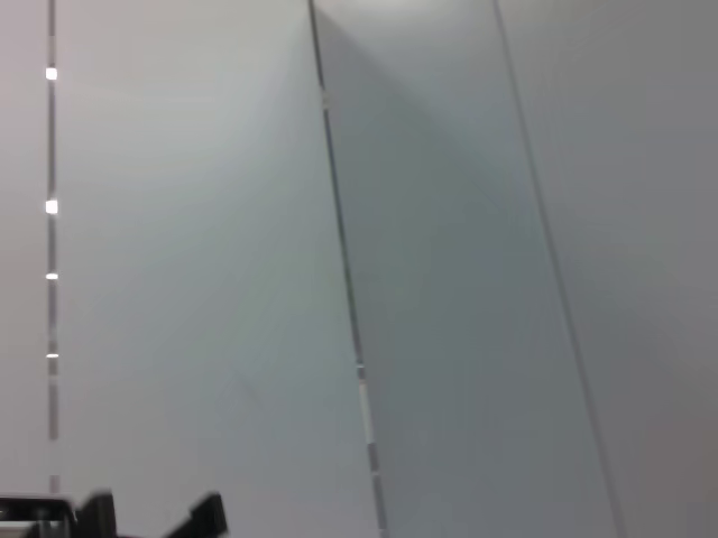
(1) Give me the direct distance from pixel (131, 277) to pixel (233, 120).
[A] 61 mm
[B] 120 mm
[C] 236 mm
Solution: C
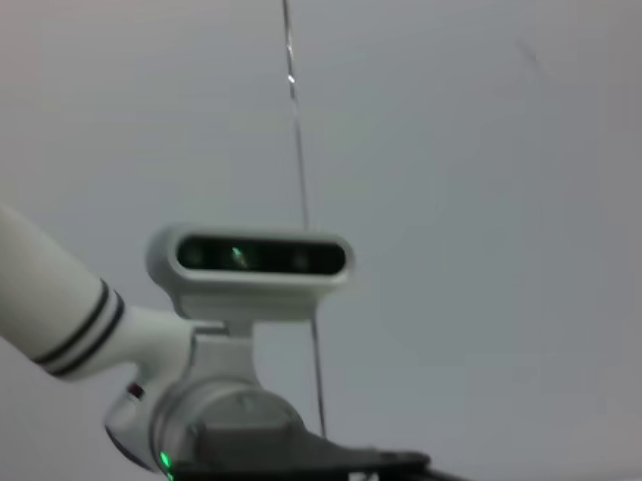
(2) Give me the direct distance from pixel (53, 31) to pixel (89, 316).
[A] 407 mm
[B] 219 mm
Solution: A
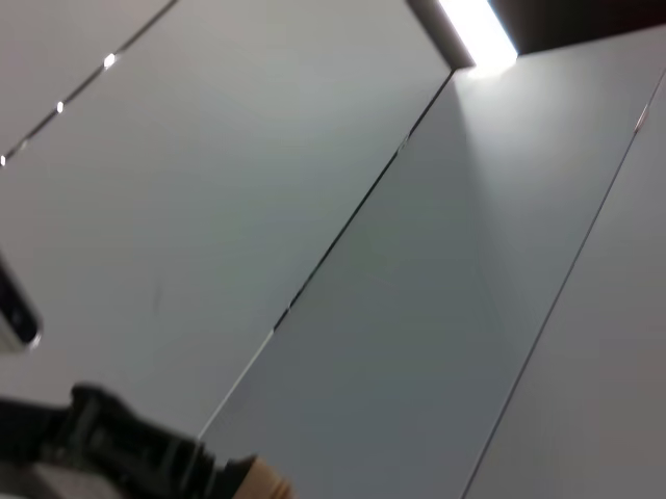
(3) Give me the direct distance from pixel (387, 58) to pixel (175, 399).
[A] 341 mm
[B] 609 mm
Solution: B
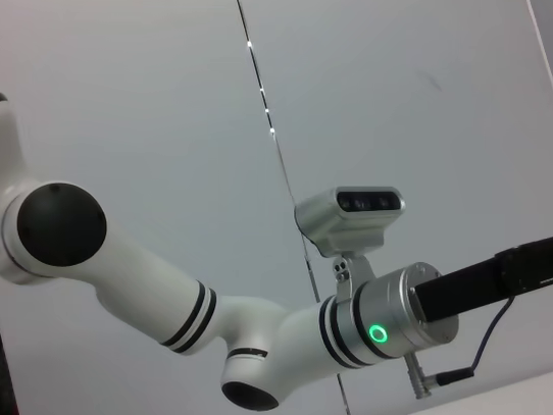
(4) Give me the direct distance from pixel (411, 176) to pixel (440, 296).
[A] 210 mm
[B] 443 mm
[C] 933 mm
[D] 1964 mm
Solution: B
